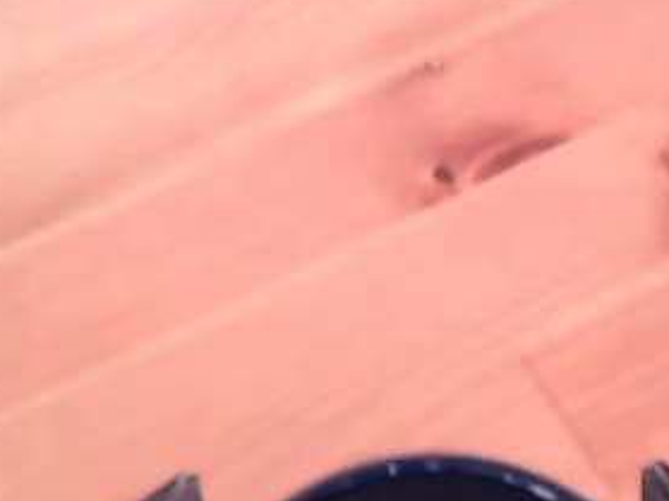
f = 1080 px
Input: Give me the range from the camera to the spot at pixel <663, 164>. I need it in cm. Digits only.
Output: 31.2
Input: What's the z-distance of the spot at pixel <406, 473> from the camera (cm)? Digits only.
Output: 17.1
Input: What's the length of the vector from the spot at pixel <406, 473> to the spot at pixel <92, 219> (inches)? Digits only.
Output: 6.8
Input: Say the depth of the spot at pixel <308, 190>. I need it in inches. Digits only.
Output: 12.4
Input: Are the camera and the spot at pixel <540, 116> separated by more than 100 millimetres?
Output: Yes.
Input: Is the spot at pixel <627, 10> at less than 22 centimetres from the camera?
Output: No.
